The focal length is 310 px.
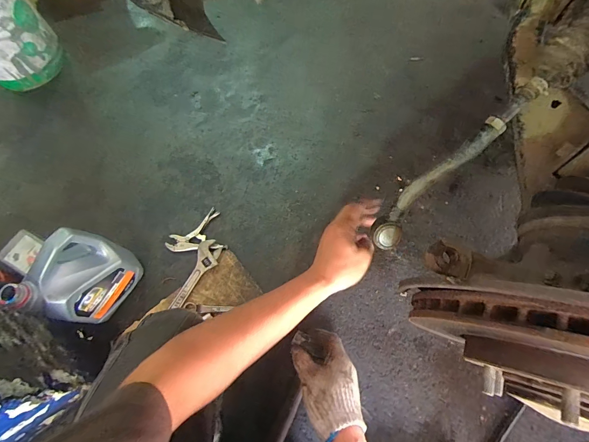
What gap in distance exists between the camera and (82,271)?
0.70 m

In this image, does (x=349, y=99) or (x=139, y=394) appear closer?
(x=139, y=394)

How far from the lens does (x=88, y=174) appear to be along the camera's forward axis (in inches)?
42.00

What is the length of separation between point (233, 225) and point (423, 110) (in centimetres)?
74.4

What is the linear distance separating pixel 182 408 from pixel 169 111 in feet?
3.28

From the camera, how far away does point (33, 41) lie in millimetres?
1086

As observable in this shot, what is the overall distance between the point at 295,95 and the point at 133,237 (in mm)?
714

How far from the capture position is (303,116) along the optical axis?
107.6 cm

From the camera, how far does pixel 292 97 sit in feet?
3.62

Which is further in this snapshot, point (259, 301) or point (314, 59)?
point (314, 59)

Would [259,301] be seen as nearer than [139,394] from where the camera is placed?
No

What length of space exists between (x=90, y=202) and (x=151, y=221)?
1.058 feet

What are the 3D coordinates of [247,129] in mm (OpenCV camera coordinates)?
(-162, -317, 1074)

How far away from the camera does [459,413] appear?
2.487 ft

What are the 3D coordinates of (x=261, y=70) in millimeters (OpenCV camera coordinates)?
(-124, -560, 1158)

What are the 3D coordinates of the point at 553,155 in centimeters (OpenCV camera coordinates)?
(35.6, -9.0, 42.9)

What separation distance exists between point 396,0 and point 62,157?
1455 millimetres

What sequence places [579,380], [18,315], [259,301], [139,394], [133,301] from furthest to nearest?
[133,301] → [18,315] → [259,301] → [139,394] → [579,380]

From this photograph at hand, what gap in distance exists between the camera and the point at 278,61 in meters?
1.16

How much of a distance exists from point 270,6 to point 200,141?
0.64 metres

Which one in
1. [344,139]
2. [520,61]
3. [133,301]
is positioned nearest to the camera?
[520,61]

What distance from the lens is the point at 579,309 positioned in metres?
0.21

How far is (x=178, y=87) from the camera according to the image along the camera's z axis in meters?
1.14
